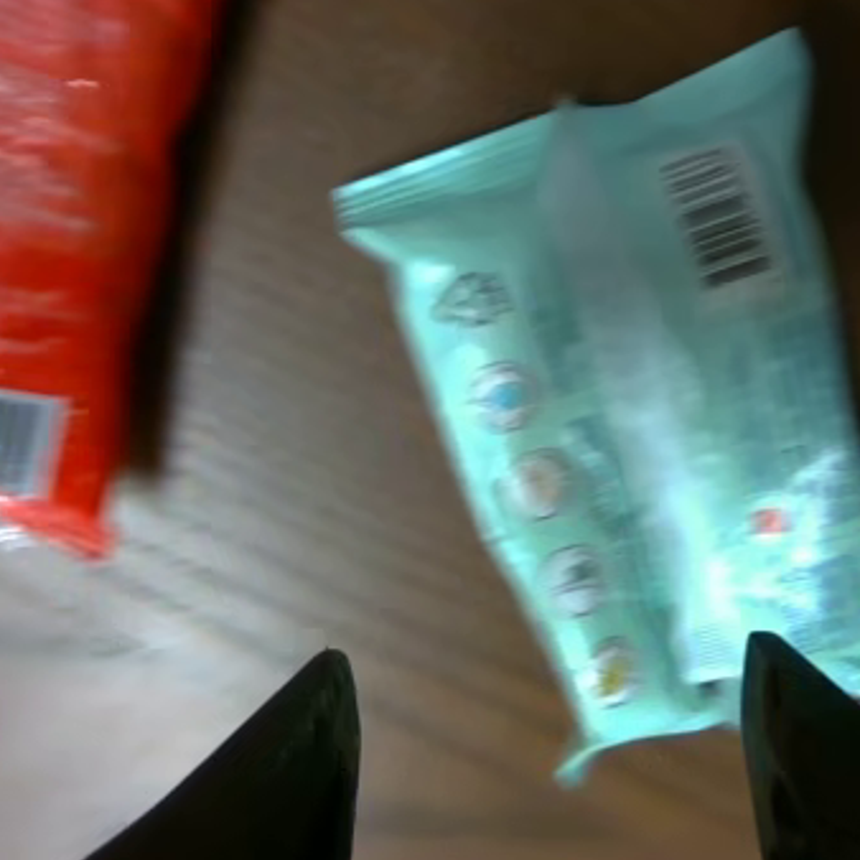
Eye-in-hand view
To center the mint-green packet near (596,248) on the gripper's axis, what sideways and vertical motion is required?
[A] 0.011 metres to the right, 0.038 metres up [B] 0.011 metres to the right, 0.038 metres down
[A]
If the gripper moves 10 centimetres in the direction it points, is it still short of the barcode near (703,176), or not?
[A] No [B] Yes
[A]
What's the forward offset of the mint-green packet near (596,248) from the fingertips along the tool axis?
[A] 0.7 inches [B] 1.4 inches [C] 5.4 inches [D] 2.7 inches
[D]
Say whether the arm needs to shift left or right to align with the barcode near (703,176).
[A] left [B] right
[B]
